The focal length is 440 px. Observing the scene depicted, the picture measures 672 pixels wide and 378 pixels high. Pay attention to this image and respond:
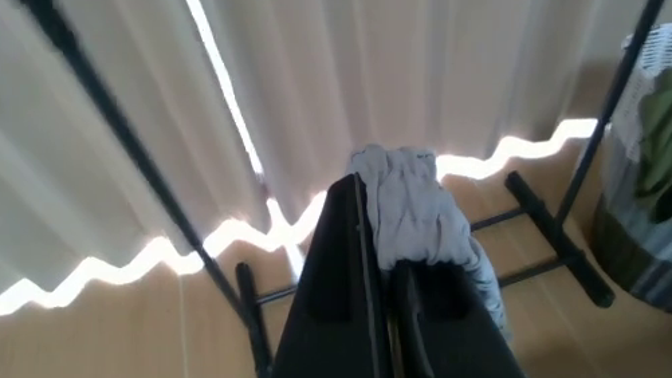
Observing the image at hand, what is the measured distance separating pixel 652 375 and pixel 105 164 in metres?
1.194

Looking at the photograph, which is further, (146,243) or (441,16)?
(146,243)

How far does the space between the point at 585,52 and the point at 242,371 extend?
1.079m

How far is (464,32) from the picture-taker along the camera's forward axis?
934mm

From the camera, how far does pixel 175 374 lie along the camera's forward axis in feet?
3.092

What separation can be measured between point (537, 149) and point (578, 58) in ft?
0.881

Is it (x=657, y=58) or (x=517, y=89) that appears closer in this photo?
(x=657, y=58)

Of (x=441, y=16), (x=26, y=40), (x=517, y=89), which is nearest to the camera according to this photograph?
(x=26, y=40)

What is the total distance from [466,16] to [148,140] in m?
0.698

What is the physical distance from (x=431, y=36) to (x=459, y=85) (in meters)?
0.160

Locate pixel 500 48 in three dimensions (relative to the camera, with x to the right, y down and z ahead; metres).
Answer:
(0.367, -0.312, 0.981)

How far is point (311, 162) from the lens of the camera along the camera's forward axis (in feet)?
3.505

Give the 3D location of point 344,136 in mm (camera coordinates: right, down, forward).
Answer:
(18, -125, 1045)

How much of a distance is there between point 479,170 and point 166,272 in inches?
34.38

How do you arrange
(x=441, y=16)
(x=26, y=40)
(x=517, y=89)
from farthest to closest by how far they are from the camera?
(x=517, y=89), (x=441, y=16), (x=26, y=40)

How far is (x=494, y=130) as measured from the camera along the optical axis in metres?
1.152

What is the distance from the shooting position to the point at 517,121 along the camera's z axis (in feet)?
3.807

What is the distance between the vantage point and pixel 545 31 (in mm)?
982

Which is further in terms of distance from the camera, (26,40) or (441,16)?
(441,16)

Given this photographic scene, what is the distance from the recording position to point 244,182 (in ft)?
3.485

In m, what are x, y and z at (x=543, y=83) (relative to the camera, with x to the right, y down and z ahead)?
(0.519, -0.263, 1.095)

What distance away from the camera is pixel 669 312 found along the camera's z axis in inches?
35.22

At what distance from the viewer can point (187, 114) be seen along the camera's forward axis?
89.5 cm
